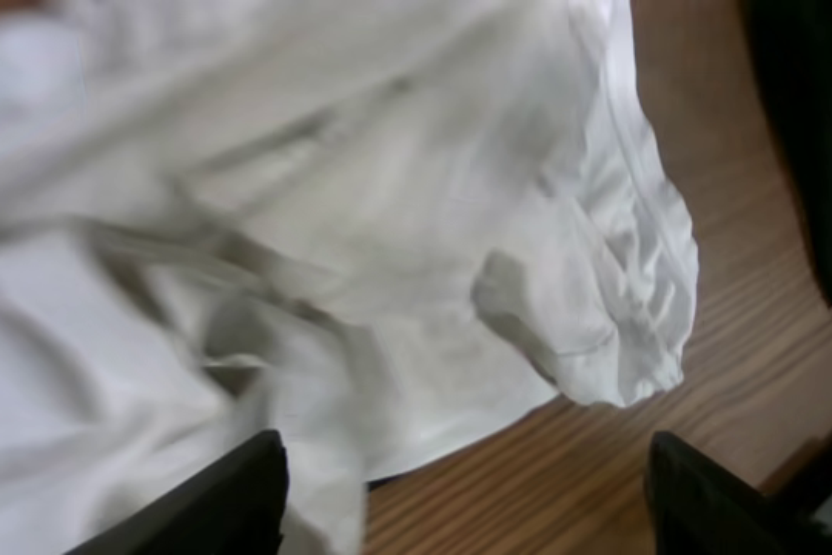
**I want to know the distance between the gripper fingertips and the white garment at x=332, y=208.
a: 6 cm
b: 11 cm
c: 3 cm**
b

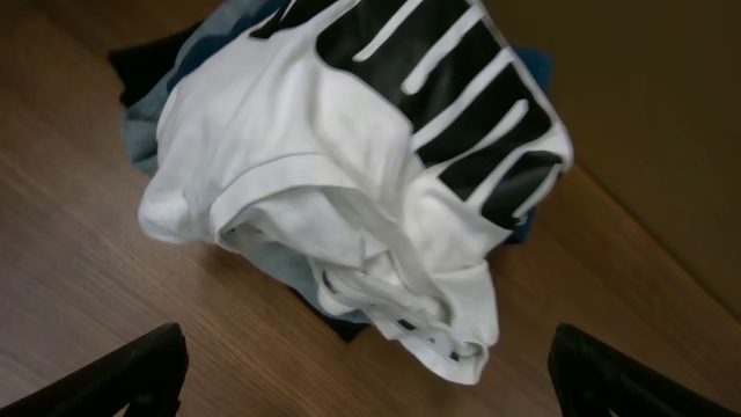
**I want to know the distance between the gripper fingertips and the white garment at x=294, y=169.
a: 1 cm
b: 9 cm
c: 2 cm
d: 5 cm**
b

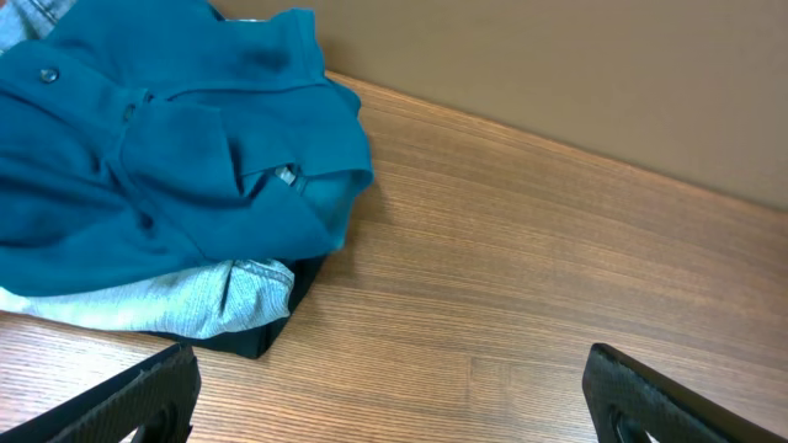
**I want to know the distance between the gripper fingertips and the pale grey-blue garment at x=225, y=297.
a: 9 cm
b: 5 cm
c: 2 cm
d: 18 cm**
d

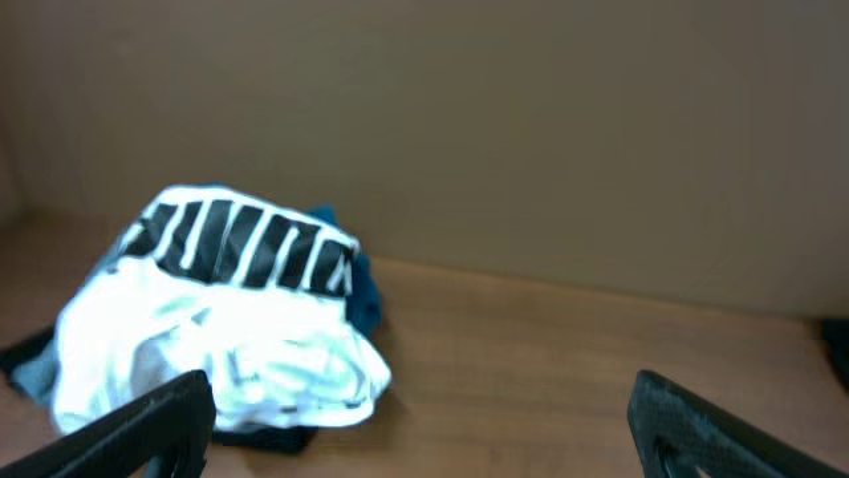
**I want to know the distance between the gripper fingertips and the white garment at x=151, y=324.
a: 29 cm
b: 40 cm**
a

